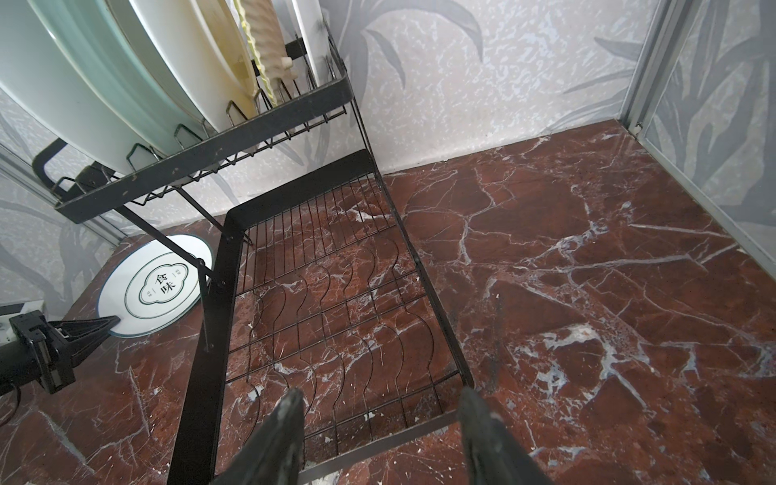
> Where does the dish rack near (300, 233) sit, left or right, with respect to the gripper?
left
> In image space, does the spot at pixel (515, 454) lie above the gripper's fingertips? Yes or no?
no
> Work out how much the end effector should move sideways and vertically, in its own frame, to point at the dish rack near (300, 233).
152 millimeters to the left; 124 millimeters down
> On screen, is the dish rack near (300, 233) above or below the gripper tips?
above
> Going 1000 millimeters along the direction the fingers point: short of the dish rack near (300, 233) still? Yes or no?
no
